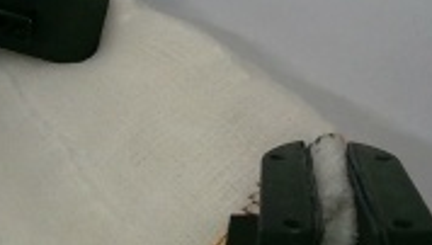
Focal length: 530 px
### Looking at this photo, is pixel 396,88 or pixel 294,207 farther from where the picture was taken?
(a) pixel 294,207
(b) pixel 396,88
b

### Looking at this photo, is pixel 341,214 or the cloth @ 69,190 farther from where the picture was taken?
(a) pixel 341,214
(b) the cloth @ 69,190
b

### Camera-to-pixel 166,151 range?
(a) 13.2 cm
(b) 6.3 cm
a

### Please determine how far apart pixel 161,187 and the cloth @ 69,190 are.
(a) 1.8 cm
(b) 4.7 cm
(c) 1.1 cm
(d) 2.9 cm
d

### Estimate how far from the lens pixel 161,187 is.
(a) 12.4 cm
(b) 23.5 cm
a

